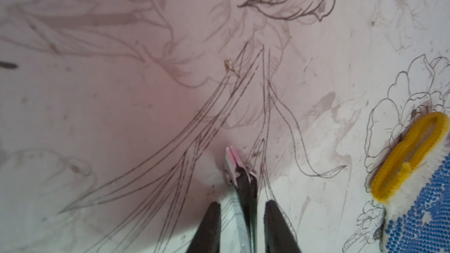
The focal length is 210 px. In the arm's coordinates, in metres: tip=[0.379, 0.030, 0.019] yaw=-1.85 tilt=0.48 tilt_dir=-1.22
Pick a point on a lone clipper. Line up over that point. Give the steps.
Lone clipper: at (242, 221)
Going straight down, the gripper lands at: (244, 213)
Gap right in the image ≈ -0.001 m
Gap up in the image ≈ -0.003 m
Image right, in the arm's axes = (cos(yaw), sin(yaw)) = (cos(-1.85), sin(-1.85)) = (-0.276, -0.961)
Image up, in the arm's axes = (-sin(yaw), cos(yaw)) = (0.961, -0.276)
Move = gap right × image right + gap up × image up = -0.001 × (-0.276, -0.961) + (-0.003) × (0.961, -0.276) = (-0.003, 0.002) m
Goal = tip + move = (0.379, 0.030) + (-0.003, 0.002) = (0.376, 0.032) m
Distance to move = √((-0.003)² + 0.002²) = 0.004 m
Lined up before the move (within 0.02 m)? 0.004 < 0.02, so yes
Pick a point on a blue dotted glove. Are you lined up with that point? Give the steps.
Blue dotted glove: at (431, 203)
Going straight down, the gripper lands at: (244, 213)
Gap right in the image ≈ 0.173 m
Gap up in the image ≈ -0.045 m, after correcting for the viewing angle (in raw pixels, the point is above the landing spot)
Image right, in the arm's axes = (cos(yaw), sin(yaw)) = (cos(-1.85), sin(-1.85)) = (-0.276, -0.961)
Image up, in the arm's axes = (-sin(yaw), cos(yaw)) = (0.961, -0.276)
Move = gap right × image right + gap up × image up = 0.173 × (-0.276, -0.961) + (-0.045) × (0.961, -0.276) = (-0.091, -0.154) m
Goal = tip + move = (0.379, 0.030) + (-0.091, -0.154) = (0.288, -0.124) m
Distance to move = √((-0.091)² + (-0.154)²) = 0.179 m
Lined up (within 0.02 m)? 0.179 ≥ 0.02, so no
